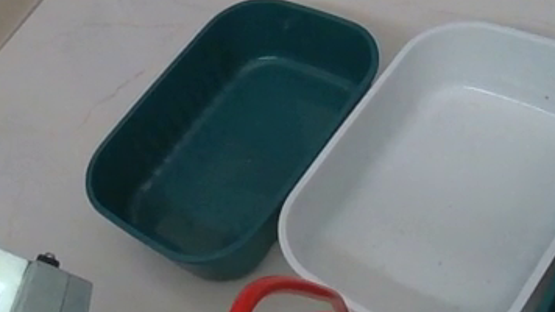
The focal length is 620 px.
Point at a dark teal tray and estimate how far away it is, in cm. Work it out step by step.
Location: (197, 170)
Edges: (154, 247), (301, 6)
Size in pixels = √((301 - 154)² + (247 - 6)²) = 282 px
Real size ≈ 24.0 cm
Distance = focal length · real size / size in pixels = 620 · 24.0 / 282 = 52.8 cm
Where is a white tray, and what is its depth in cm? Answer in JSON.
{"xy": [435, 209], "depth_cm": 45.9}
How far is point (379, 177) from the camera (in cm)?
48.5
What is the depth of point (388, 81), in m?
0.462
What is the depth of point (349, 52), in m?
0.512
